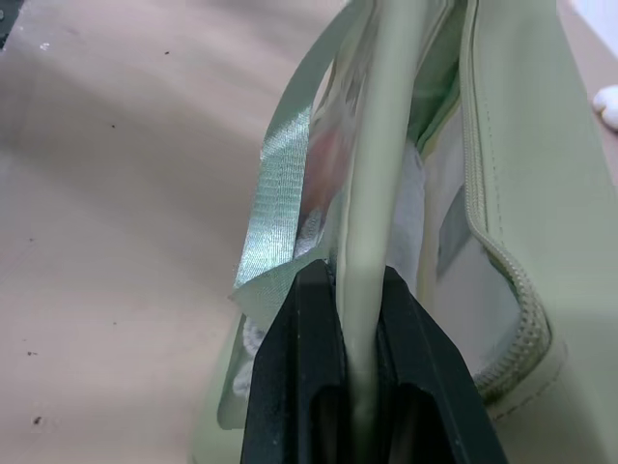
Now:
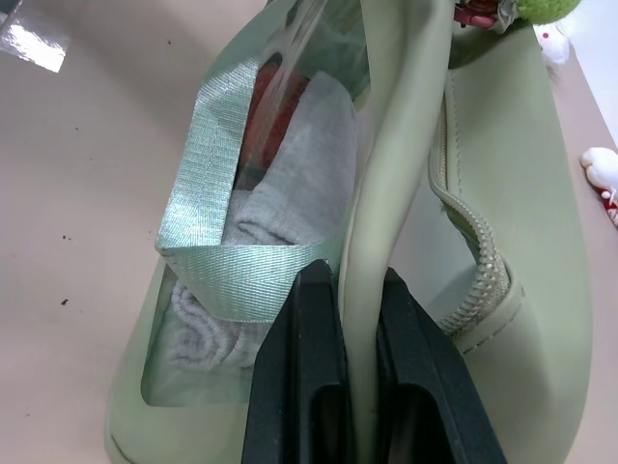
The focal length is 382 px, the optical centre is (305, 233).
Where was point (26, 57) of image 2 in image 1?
out of view
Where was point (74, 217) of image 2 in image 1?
[40, 334]
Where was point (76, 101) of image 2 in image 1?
[29, 215]
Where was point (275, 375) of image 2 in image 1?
on the gripper
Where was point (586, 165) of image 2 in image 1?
[601, 111]
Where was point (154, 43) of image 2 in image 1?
[99, 131]
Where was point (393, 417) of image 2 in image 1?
on the gripper
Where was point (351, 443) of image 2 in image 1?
on the gripper
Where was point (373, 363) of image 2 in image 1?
on the gripper
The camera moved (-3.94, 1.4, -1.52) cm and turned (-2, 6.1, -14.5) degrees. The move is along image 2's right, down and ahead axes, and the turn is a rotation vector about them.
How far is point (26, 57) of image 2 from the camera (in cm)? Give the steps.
In image 1: out of view, so can't triangulate
Depth: about 19.6 cm
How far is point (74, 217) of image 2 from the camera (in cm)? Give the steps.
In image 1: (40, 334)
Lens distortion: small
With the camera's turn undone = (40, 334) rotated by (2, -6.1, 14.5) degrees = (-40, 248)
Parallax in x = -40 - 74 = -114 px
Pixels from centre = -40 - 305 = -345 px
Depth = (focal length * move right - pixels from centre * move ahead) / parallax = (382 * (-3.94) - (-345) * (-1.52)) / (-114) = (-1505.08 - 524.4) / (-114) = -2029.48 / (-114) = 17.8 cm
